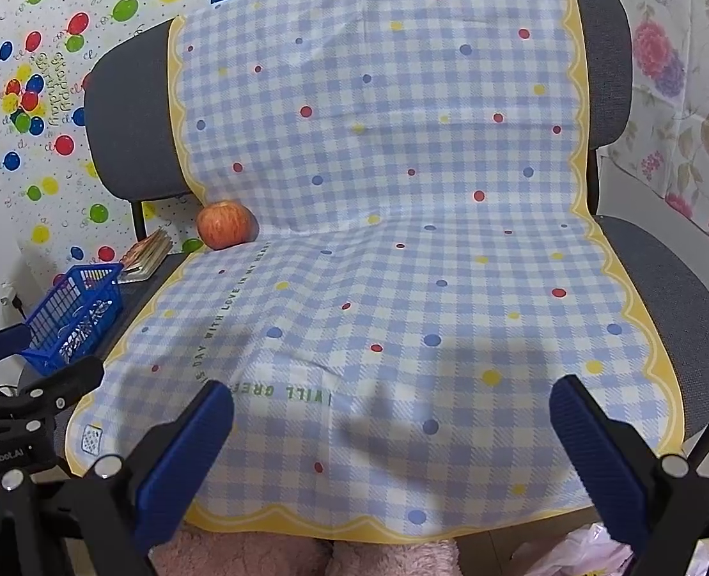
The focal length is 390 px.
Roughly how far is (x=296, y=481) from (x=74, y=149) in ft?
2.374

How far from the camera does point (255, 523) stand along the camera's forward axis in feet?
0.926

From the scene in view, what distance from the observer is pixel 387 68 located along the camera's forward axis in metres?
0.436

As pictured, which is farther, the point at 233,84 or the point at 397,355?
the point at 233,84

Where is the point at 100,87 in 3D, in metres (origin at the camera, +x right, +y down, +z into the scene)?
(-0.425, -0.318, 0.481)

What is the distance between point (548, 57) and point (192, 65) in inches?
18.99

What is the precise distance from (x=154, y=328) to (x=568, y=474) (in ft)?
1.438

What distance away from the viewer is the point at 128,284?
0.515 meters

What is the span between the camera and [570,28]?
369 mm

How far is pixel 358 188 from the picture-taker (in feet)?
1.742

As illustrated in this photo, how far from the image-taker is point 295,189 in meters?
0.531

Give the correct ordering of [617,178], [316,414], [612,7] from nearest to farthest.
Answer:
[316,414] < [612,7] < [617,178]

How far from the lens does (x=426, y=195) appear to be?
52.6 cm

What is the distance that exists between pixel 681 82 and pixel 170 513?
77.2 cm

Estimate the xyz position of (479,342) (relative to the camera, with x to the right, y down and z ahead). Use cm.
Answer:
(10.6, 4.7, 32.2)

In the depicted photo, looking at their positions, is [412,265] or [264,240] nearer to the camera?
[412,265]

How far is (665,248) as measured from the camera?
0.361 m

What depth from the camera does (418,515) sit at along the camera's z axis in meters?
0.268

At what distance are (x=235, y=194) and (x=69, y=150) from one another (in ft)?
1.362

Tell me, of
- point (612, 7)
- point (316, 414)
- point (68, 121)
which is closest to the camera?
point (316, 414)

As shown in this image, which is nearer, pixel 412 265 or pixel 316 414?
pixel 316 414

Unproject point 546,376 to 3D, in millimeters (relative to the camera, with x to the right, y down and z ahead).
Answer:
(151, 72, 281)

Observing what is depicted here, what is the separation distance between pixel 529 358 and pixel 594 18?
1.476ft
